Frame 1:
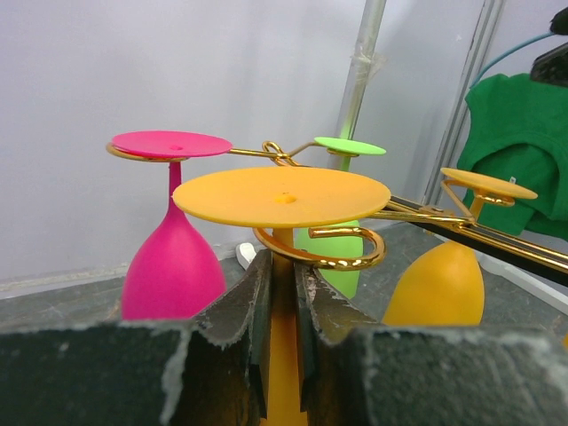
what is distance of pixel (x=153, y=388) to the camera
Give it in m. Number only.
0.030

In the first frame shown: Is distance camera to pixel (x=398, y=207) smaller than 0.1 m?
nope

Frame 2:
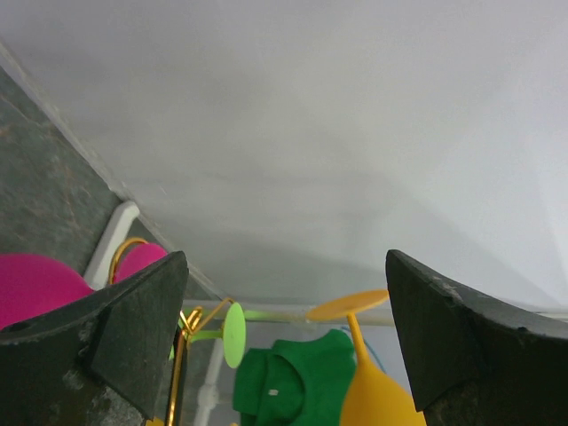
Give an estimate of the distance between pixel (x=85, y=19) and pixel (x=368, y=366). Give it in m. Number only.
0.471

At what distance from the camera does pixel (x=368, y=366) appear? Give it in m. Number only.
0.290

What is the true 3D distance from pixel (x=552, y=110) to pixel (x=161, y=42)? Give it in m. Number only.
0.470

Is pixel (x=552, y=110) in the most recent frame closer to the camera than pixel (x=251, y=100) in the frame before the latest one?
yep

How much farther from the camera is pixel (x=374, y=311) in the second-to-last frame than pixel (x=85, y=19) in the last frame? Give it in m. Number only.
0.165

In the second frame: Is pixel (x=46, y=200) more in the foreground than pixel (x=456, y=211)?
yep

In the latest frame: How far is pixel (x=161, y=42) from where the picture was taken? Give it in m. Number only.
0.400

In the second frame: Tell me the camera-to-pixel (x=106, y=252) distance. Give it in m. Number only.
0.560

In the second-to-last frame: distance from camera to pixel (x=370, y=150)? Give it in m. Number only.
0.348

